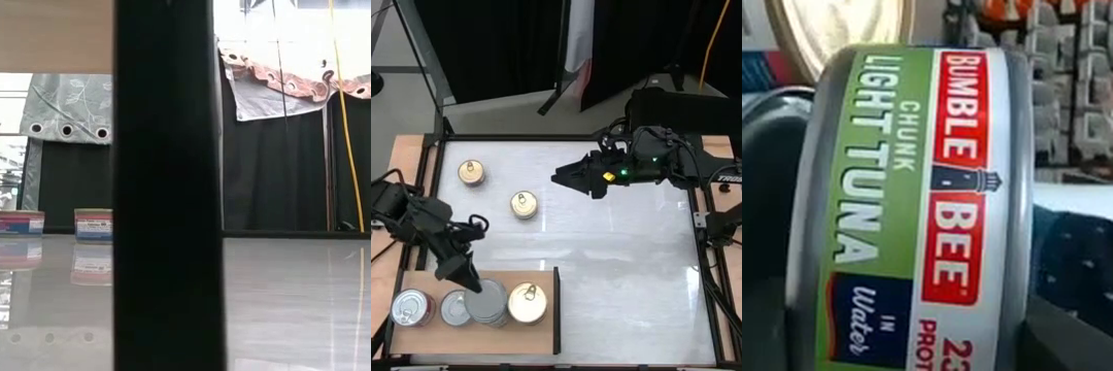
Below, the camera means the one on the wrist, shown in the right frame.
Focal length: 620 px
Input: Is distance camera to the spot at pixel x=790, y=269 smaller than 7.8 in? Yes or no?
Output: Yes
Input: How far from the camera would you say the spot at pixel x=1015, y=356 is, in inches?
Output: 3.4 in
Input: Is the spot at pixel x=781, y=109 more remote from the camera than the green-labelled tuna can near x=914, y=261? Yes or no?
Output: Yes
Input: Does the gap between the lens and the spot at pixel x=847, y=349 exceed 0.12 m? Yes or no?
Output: No
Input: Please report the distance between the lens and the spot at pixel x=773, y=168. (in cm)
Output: 12.9 cm
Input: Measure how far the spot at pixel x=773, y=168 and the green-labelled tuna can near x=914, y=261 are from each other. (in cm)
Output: 5.4 cm
